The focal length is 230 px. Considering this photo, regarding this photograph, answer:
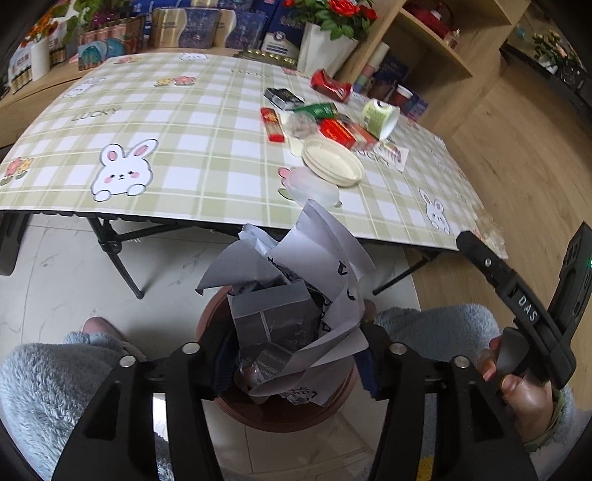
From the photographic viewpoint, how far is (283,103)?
330 mm

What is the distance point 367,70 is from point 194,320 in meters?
0.958

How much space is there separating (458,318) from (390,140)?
1.315 feet

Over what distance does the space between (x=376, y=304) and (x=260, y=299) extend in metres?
0.822

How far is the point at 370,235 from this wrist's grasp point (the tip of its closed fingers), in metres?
0.162

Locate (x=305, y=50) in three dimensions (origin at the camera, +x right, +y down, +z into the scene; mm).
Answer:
(33, -617, 521)

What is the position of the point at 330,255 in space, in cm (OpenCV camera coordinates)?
(1.7, 0.5, 11.0)

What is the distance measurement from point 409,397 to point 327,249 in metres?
0.077

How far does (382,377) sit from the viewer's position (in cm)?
6.4

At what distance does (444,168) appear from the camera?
54.6cm

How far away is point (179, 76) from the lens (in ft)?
1.026

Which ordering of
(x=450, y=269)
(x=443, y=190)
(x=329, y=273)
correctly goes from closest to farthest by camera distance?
(x=329, y=273), (x=443, y=190), (x=450, y=269)

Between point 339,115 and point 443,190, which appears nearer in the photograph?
point 339,115

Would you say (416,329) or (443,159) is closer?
(416,329)

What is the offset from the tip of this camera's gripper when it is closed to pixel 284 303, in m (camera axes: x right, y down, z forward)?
(-0.004, -0.011, -0.037)

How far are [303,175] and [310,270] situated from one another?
0.179m

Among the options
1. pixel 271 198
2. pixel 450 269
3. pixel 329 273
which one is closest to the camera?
pixel 329 273

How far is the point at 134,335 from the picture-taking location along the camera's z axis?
1.596 ft

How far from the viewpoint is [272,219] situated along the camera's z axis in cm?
21.8

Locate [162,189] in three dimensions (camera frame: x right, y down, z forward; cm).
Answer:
(-12.8, -5.4, 18.9)

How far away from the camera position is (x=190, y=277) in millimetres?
634

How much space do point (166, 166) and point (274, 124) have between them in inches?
6.55

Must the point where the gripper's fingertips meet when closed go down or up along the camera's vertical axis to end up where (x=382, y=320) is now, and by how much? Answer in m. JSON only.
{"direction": "down", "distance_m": 0.139}

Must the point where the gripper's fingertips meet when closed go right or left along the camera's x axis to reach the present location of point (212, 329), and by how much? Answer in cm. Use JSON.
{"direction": "left", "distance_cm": 3.4}

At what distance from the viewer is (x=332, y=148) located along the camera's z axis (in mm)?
312

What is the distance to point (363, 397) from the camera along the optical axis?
2.078ft

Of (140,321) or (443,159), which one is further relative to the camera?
(443,159)
